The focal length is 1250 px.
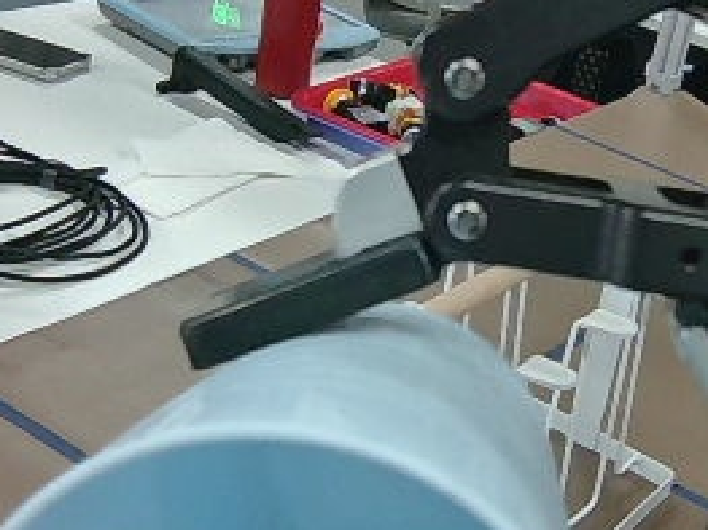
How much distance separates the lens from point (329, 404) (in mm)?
145

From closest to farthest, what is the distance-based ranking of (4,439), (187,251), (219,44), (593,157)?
1. (4,439)
2. (187,251)
3. (593,157)
4. (219,44)

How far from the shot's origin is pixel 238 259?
3.032 feet

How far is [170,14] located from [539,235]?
1422 millimetres

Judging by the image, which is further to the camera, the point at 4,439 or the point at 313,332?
the point at 4,439

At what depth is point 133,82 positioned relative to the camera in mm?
1404

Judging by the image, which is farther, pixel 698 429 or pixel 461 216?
pixel 698 429

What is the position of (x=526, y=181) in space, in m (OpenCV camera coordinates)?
(0.023, -0.011, 0.168)

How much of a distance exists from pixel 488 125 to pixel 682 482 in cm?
63.2

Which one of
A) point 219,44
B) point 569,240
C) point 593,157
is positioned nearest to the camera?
point 569,240

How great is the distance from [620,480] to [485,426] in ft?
2.02

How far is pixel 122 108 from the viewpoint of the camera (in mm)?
1329

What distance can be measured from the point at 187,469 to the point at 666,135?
116.8 cm

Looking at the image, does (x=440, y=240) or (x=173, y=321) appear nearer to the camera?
(x=440, y=240)

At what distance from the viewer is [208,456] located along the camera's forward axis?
0.669ft

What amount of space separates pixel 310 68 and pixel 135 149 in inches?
10.66

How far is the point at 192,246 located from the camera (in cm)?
109.4

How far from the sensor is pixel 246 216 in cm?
115.9

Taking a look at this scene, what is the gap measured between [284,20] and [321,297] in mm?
1248

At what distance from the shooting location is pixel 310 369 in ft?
0.52

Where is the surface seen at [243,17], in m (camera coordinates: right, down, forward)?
(-0.135, -0.307, 1.562)

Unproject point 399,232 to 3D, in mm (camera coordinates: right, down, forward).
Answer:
(6, -4, 172)

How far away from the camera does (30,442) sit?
2.329 ft
